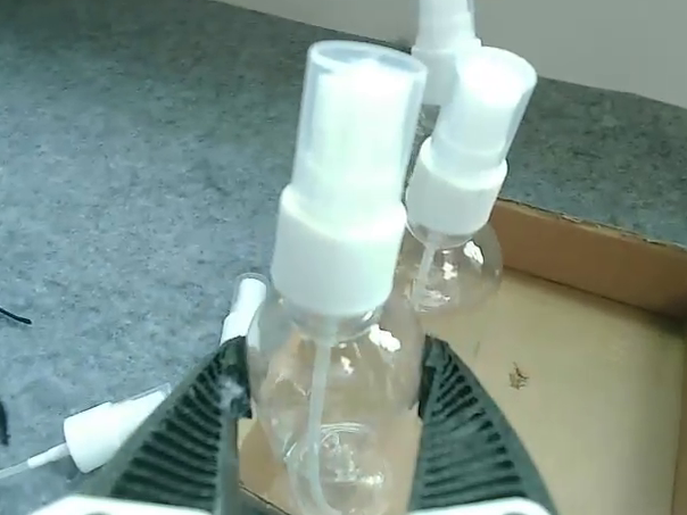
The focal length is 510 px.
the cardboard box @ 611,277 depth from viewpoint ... 23 centimetres
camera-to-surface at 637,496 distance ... 19 centimetres
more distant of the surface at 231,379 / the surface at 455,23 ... The surface at 455,23
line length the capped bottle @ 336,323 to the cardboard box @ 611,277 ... 19 centimetres
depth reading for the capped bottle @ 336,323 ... 9 centimetres
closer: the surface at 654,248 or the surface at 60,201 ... The surface at 654,248
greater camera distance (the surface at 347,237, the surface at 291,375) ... The surface at 291,375
